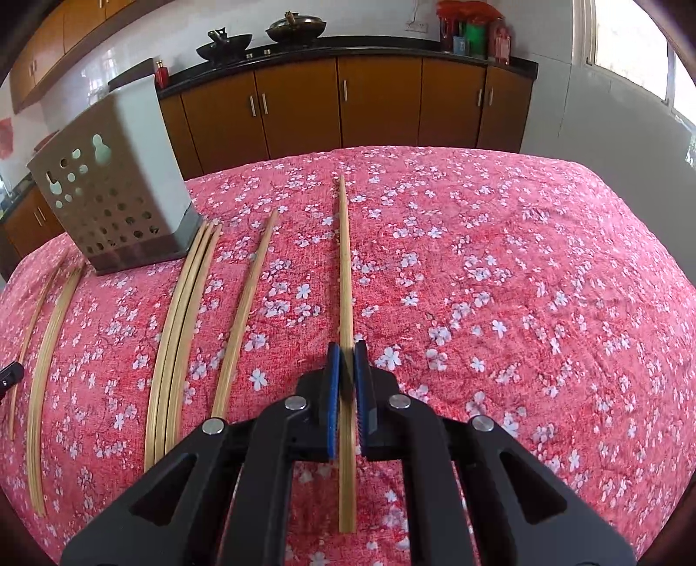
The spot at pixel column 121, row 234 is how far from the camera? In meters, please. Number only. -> 0.153
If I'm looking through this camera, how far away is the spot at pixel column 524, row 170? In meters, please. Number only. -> 0.269
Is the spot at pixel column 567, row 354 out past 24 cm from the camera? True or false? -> False
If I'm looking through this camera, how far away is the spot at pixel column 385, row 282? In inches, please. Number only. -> 6.1
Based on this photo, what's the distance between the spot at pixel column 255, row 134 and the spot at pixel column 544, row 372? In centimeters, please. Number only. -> 134.4
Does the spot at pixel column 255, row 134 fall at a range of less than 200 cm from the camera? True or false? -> True
